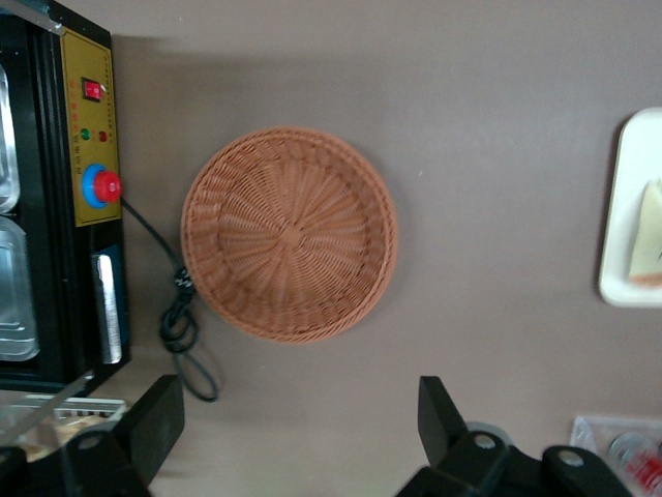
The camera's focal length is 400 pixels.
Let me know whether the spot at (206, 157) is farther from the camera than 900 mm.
no
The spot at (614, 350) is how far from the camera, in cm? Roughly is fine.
60
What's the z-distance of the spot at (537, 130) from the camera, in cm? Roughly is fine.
54
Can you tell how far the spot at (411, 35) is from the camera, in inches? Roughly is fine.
21
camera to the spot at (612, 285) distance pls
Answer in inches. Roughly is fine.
23
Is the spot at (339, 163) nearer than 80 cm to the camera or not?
yes
